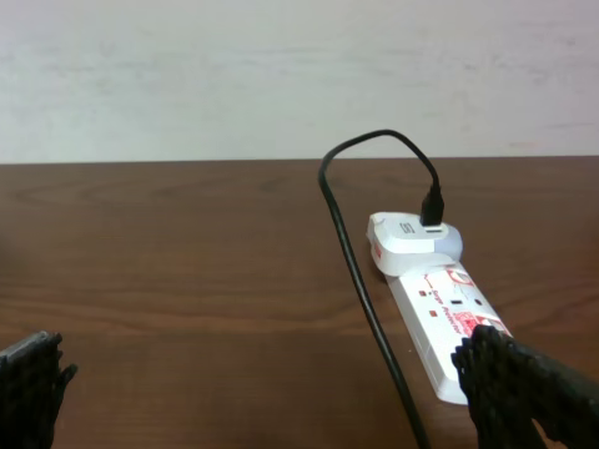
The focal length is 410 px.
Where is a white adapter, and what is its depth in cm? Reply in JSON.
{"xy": [443, 304], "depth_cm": 30.5}
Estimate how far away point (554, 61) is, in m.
0.54
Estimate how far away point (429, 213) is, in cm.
33.7
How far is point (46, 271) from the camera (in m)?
0.40
